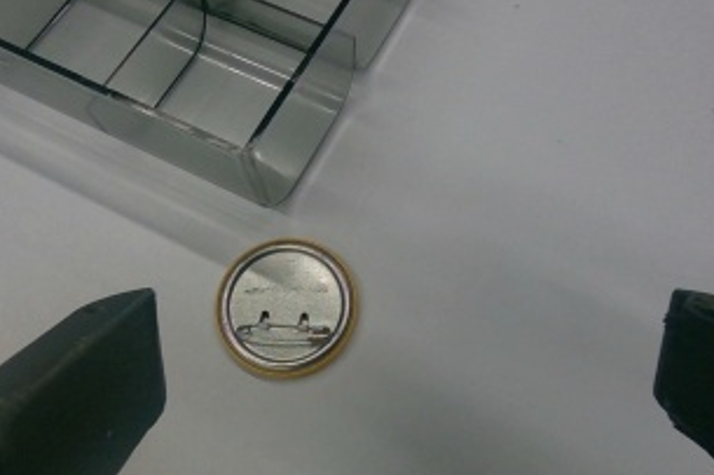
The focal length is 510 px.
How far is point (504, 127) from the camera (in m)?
0.181
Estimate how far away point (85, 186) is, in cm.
17.4
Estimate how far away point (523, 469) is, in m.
0.146
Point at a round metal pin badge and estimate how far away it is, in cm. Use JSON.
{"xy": [286, 305], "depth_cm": 16.0}
